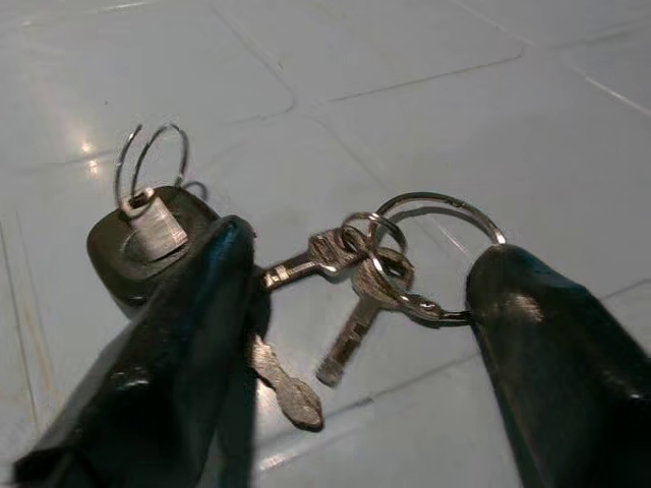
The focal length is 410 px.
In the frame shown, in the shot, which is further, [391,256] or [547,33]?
[547,33]

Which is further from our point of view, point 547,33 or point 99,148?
point 547,33

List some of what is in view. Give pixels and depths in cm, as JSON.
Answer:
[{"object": "black fob", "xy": [127, 249], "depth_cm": 10.5}]

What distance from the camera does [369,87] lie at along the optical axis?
0.178m

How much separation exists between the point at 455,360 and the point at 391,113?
0.343ft

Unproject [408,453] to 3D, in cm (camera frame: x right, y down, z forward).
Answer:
(1.8, 4.6, 8.6)

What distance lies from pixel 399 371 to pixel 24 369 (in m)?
0.088

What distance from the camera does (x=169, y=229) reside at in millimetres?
107

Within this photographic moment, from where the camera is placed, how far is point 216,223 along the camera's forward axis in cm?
9.6

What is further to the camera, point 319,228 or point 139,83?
point 139,83

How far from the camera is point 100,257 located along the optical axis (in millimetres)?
105

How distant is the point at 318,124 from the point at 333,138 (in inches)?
0.42

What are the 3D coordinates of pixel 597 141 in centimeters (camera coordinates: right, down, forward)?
(10.5, -3.7, 15.6)

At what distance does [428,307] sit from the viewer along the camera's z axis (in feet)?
0.346

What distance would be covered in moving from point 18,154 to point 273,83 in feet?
0.328

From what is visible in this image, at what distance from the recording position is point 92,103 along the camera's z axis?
0.169 metres

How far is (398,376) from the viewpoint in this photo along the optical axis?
97mm

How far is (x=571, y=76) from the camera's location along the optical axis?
0.188 meters
